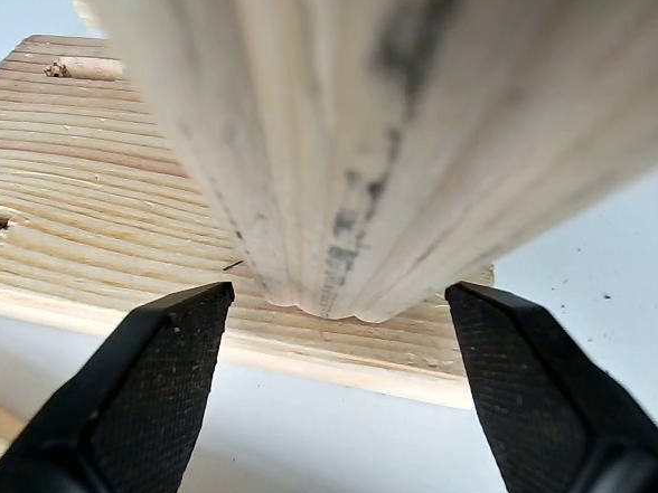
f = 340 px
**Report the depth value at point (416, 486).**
I'd say 10.0 cm.

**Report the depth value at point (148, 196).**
I'd say 13.0 cm.

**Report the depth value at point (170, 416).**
I'd say 6.5 cm.

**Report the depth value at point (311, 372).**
I'd say 11.4 cm.

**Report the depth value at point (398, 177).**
I'd say 5.1 cm.

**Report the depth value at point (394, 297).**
I'd say 9.1 cm.

